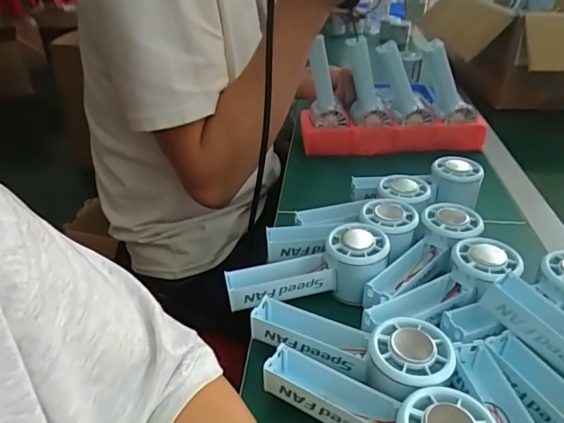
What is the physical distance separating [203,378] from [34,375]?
109 mm

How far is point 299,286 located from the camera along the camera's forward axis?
41.0 cm

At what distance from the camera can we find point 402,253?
1.408 ft

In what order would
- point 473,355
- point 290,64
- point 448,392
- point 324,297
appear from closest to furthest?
point 448,392 → point 473,355 → point 324,297 → point 290,64

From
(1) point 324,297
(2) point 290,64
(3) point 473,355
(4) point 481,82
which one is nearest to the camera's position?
(3) point 473,355

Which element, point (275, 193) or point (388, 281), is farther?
point (275, 193)

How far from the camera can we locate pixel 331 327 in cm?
35.7

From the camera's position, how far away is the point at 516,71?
755 mm

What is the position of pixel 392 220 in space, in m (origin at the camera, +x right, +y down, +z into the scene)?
(0.107, 0.009, 0.438)

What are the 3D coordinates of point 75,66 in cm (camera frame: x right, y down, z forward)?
(-88.4, -62.1, 193.3)

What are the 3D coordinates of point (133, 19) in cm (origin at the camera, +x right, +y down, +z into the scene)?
(-15.2, -19.7, 46.2)

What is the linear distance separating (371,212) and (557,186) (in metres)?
0.569

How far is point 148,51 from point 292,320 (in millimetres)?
306

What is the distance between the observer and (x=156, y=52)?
0.467 m

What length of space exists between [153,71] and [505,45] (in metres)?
0.658

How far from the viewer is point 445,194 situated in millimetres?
529

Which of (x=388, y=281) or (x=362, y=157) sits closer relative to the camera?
(x=388, y=281)

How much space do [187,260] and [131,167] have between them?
0.155m

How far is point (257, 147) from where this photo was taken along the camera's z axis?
1.713 feet

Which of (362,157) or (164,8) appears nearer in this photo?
(164,8)

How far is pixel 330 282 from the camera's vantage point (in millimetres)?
418

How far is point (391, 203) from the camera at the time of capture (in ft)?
1.537

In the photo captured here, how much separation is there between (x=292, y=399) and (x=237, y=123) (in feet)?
0.976
